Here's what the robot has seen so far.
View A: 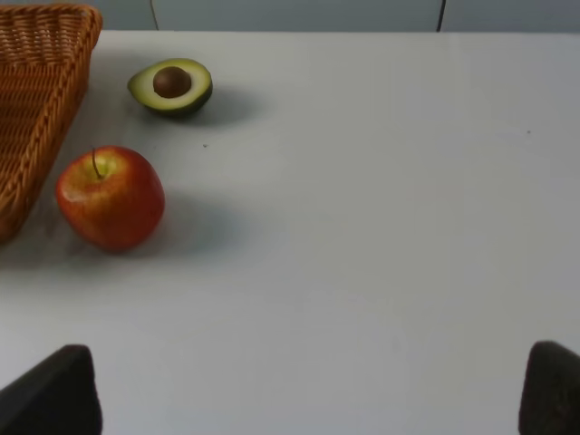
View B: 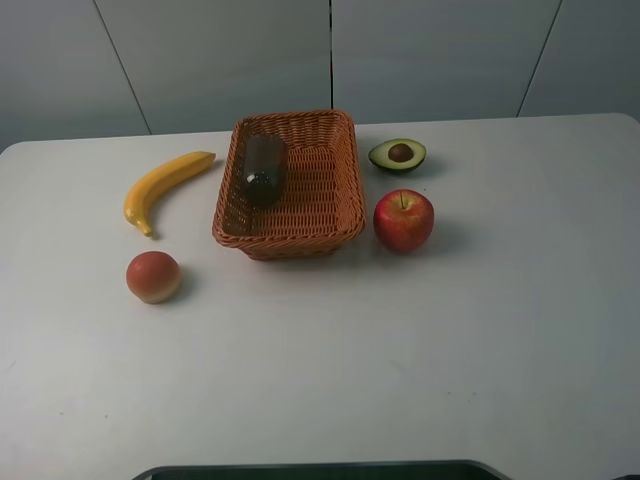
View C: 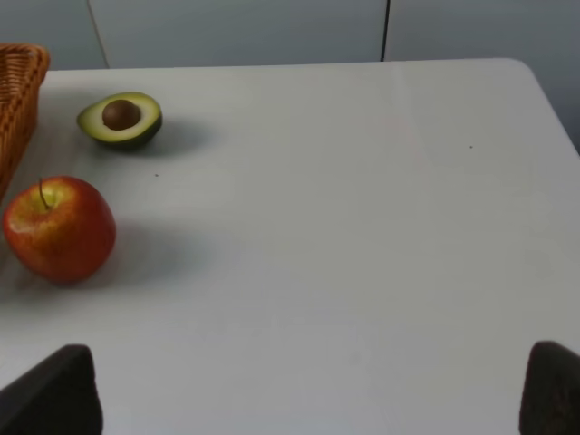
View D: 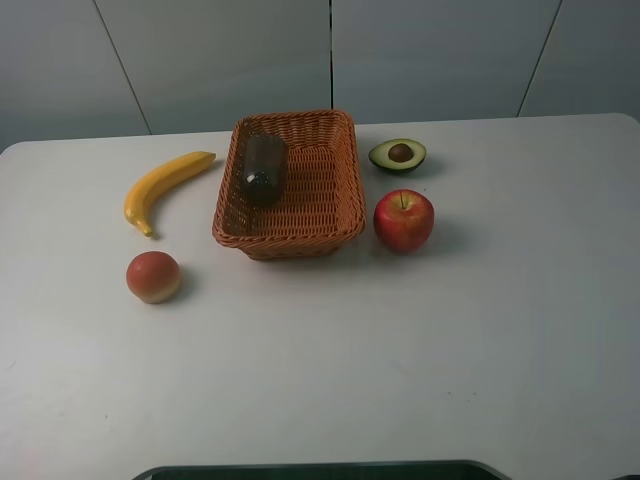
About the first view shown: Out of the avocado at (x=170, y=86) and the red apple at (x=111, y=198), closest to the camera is the red apple.
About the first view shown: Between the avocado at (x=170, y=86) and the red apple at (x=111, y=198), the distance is 17 centimeters.
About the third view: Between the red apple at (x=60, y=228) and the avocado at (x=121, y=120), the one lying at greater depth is the avocado.
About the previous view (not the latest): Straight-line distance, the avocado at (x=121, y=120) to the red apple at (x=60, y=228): 17 centimeters.
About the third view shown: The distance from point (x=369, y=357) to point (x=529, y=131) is 32 centimeters.
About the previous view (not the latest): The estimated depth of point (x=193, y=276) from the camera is 46 centimeters.
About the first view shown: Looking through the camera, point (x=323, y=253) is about 46 centimeters away.
